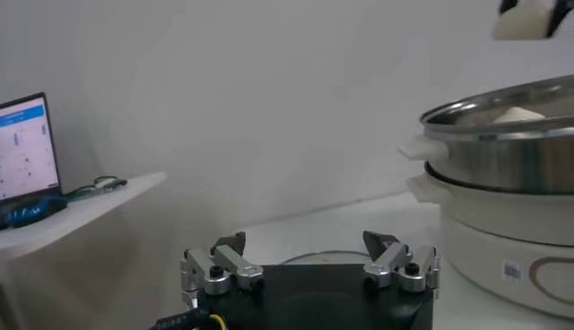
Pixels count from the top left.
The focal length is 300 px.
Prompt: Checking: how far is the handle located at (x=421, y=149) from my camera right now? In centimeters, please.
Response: 36.9 centimeters

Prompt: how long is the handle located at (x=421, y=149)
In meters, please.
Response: 0.064 meters

